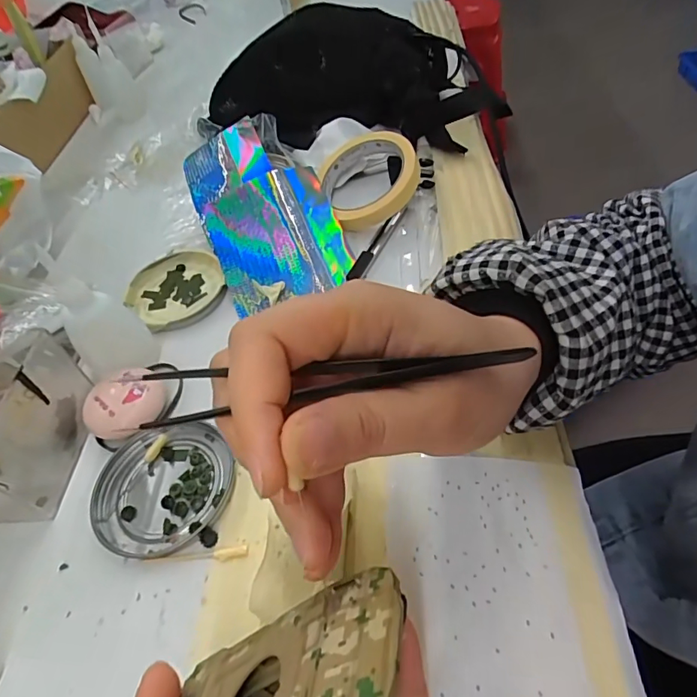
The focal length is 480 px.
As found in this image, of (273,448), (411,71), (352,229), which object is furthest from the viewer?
(411,71)

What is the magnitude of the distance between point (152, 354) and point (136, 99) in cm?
42.7

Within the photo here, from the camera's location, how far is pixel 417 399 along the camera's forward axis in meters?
0.15

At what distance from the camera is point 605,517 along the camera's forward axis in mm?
408

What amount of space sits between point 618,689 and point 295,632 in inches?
6.10

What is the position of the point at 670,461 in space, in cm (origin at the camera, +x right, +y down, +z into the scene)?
(28.3, 9.8, 41.8)

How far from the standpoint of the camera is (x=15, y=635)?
0.26 meters

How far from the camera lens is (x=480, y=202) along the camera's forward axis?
42.6 centimetres

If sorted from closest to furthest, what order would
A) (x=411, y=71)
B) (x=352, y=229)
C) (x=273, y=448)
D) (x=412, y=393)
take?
(x=273, y=448)
(x=412, y=393)
(x=352, y=229)
(x=411, y=71)

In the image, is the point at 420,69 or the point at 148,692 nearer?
the point at 148,692

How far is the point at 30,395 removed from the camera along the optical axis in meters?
0.28

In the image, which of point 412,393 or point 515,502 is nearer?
point 412,393

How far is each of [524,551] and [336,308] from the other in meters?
0.18

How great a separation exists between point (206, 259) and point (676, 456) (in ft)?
1.44

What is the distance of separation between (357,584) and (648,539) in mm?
353

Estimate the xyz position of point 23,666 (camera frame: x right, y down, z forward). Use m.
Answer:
(-0.155, 0.151, 0.251)

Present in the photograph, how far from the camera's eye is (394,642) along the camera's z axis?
0.12m

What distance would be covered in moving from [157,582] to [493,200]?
380 millimetres

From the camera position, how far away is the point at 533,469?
268 millimetres

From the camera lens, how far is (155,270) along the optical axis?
16.16 inches

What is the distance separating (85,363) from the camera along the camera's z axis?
334 mm

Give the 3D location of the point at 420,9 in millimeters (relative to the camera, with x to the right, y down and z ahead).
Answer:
(116, -546, 734)
